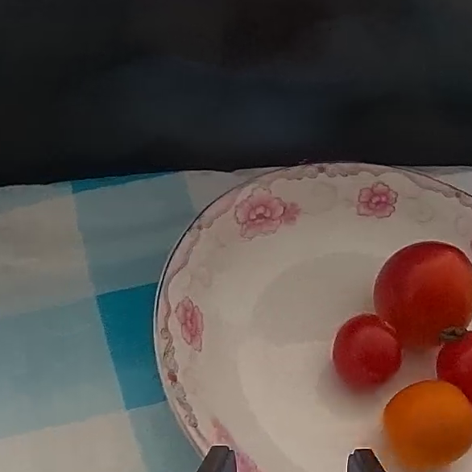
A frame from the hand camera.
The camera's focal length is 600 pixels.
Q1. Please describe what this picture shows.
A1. The picture shows several small, round red and orange fruits resembling tomatoes on a white plate with pink flowers, set on a blue and white checked cloth against a dark background.

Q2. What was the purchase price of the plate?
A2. The price of the plate cannot be determined from the photo.

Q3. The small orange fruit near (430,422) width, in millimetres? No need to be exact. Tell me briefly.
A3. Best guess: 33 millimeters.

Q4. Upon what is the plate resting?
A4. The plate is resting on a checked cloth.

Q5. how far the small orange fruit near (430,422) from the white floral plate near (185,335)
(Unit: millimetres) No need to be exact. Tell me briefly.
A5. Estimated: 92 millimeters.

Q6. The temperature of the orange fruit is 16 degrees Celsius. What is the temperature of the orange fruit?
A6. 16 degrees Celsius.

